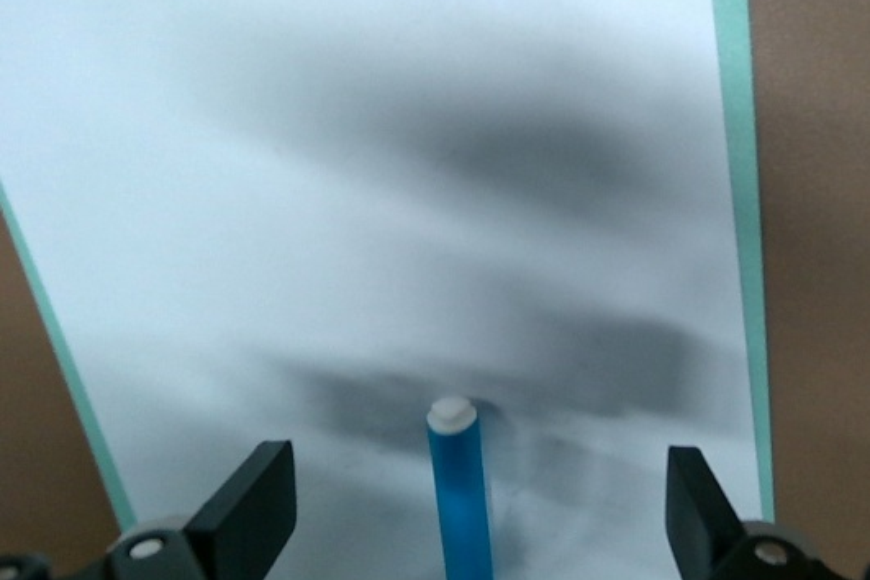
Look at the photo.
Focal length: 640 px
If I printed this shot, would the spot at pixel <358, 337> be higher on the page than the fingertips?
yes
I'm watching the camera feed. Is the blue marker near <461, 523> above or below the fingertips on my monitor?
below
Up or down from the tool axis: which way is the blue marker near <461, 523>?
down
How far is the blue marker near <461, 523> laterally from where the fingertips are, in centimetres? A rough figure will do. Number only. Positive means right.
-1
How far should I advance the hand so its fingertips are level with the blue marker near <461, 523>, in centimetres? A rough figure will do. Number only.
3
